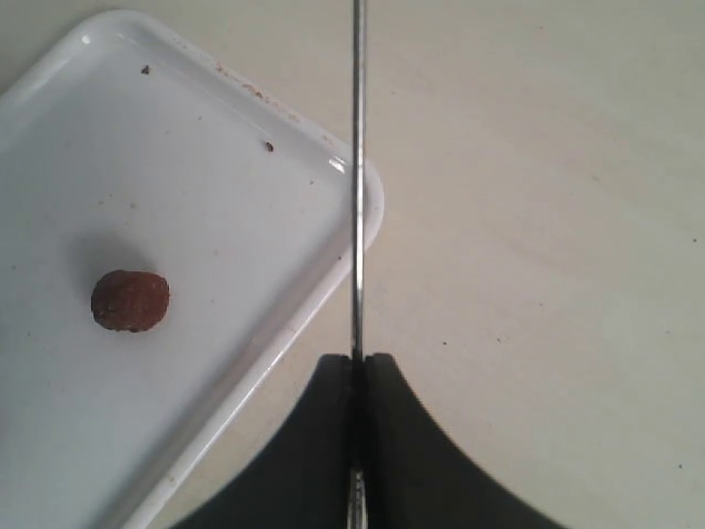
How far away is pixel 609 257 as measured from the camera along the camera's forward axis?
8.61 inches

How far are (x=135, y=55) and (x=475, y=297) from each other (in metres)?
0.205

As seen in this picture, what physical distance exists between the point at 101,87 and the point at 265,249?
0.124 metres

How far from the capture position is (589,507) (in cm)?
19.4

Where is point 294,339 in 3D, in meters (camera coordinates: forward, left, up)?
(0.214, 0.023, -0.029)

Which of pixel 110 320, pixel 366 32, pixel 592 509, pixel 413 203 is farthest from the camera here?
pixel 366 32

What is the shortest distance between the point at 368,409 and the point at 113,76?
0.245 metres

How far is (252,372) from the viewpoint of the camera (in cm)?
21.2

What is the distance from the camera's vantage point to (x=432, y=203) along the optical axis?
0.768 feet

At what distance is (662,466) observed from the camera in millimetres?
195

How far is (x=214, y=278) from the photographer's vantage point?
23.3 centimetres

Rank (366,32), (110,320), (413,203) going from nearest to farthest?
1. (110,320)
2. (413,203)
3. (366,32)

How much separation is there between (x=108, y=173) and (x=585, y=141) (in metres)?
0.214

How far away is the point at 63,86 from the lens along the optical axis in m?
0.271

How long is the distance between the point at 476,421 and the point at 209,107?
7.22 inches

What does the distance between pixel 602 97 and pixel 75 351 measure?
251 millimetres

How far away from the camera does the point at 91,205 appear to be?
0.250m

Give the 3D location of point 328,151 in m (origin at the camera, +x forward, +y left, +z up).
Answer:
(0.239, 0.011, 0.050)

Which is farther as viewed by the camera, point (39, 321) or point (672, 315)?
point (39, 321)

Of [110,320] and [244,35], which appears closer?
[110,320]

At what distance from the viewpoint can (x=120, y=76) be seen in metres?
0.271

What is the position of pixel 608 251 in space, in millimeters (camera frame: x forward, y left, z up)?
(219, -102, 5)
